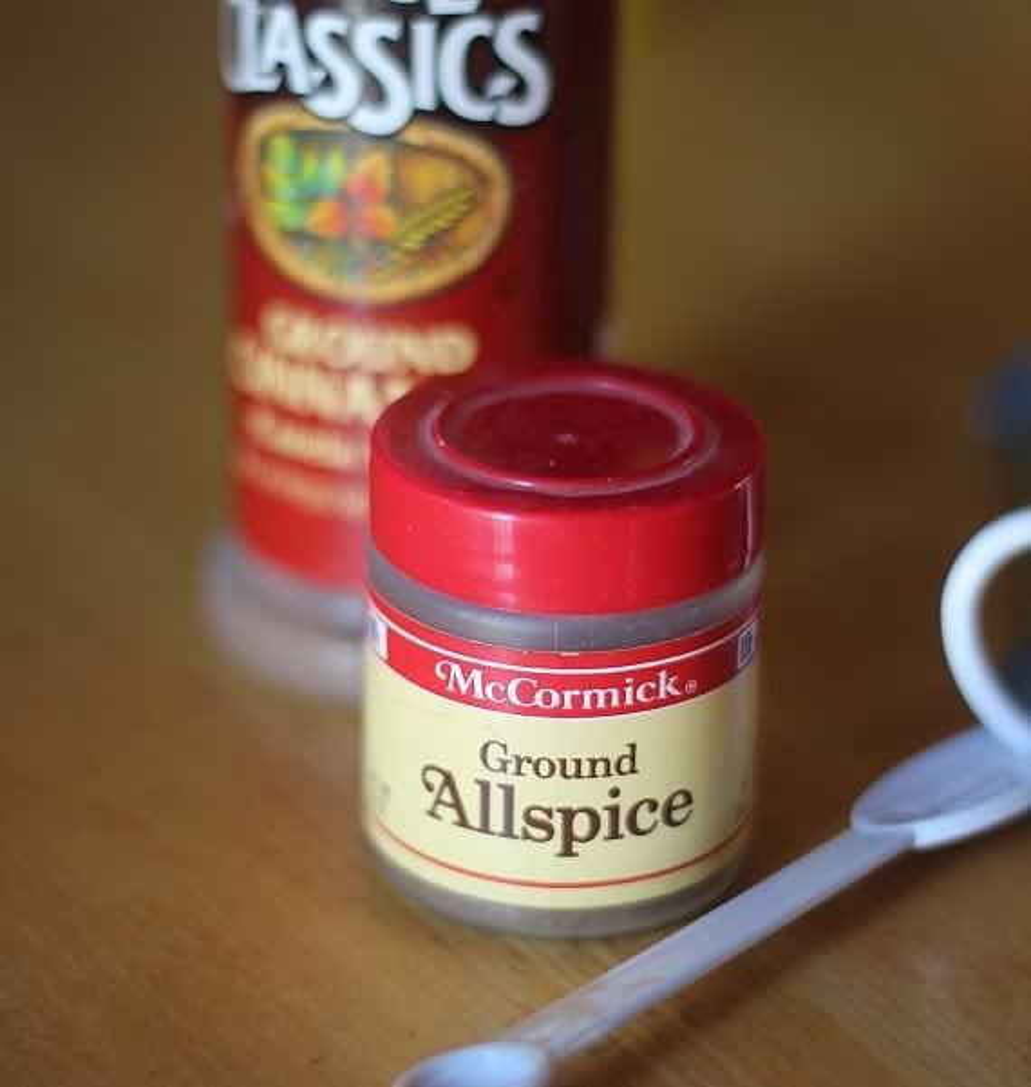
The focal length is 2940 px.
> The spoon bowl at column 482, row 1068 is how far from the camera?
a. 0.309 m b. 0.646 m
a
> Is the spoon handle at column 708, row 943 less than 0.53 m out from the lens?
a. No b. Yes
b
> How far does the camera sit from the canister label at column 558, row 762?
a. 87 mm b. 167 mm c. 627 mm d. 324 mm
d
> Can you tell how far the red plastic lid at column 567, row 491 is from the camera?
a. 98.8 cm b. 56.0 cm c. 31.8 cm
c
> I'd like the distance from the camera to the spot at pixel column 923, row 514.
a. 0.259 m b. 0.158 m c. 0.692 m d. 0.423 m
d
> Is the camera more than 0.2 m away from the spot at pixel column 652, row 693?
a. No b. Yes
b
